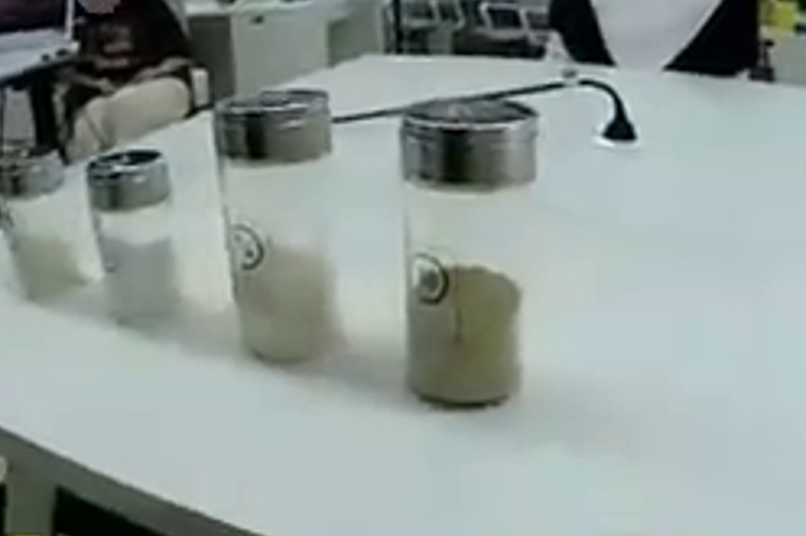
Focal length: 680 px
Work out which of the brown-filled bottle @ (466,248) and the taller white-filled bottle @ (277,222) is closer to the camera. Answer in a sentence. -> Between the brown-filled bottle @ (466,248) and the taller white-filled bottle @ (277,222), the one closer to the camera is the brown-filled bottle.
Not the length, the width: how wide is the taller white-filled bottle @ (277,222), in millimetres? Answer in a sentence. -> The taller white-filled bottle @ (277,222) is approximately 47 mm in width.
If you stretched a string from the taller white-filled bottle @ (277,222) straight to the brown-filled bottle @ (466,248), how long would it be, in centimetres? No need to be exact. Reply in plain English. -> Straight-line distance, the taller white-filled bottle @ (277,222) to the brown-filled bottle @ (466,248): 9 cm.
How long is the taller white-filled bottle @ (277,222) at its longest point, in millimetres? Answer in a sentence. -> The overall length of the taller white-filled bottle @ (277,222) works out to 126 mm.
